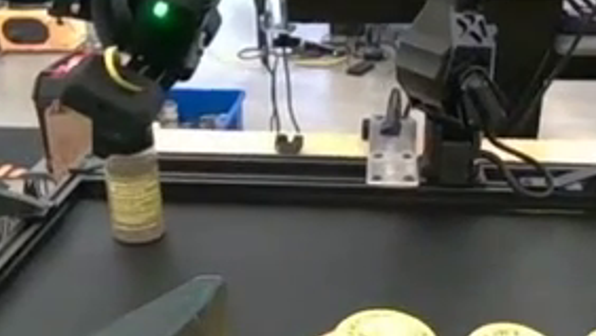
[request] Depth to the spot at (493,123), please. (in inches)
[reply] 24.8 inches
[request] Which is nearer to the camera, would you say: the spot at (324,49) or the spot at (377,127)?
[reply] the spot at (377,127)
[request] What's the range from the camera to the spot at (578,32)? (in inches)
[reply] 37.0 inches
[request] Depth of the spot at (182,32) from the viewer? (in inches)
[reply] 19.4 inches
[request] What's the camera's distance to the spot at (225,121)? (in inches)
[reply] 110.3 inches
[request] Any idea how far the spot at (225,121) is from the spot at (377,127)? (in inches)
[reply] 81.4 inches
